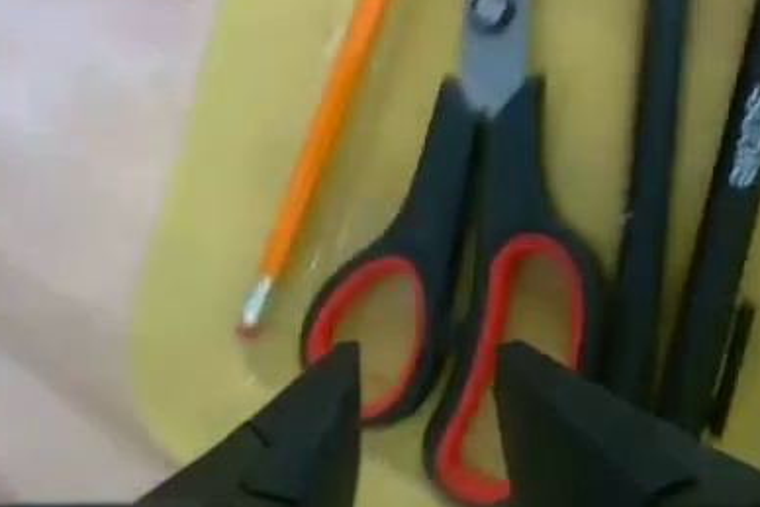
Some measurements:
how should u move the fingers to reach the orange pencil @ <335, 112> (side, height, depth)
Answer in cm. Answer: 2.3 to the left, 3.5 up, 7.7 forward
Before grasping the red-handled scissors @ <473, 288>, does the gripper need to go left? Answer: nope
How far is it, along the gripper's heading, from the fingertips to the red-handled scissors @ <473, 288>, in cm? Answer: 4.1
